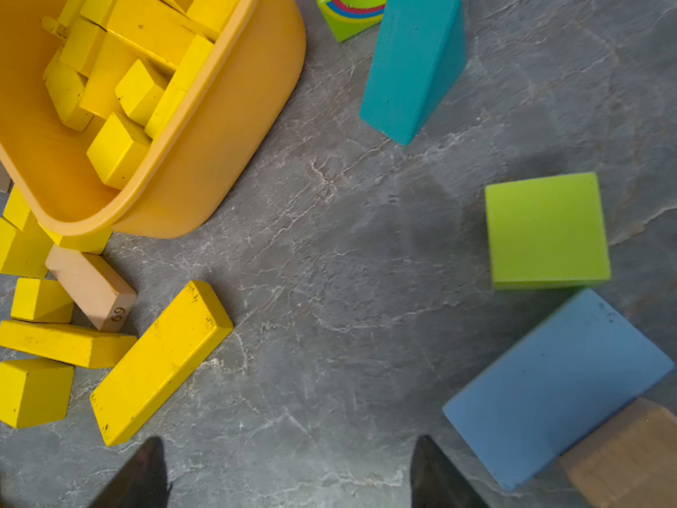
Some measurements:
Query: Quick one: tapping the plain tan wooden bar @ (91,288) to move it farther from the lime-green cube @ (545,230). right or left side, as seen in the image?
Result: right
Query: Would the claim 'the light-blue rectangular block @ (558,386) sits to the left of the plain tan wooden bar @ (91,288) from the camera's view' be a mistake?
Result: yes
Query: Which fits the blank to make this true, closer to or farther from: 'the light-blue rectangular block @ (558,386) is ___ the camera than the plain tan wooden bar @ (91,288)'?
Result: closer to
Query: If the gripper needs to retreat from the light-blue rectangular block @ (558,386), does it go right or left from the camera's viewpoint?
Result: left
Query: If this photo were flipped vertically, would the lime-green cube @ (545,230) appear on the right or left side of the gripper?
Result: right
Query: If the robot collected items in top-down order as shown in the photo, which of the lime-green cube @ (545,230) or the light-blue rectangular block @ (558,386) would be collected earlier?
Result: the lime-green cube
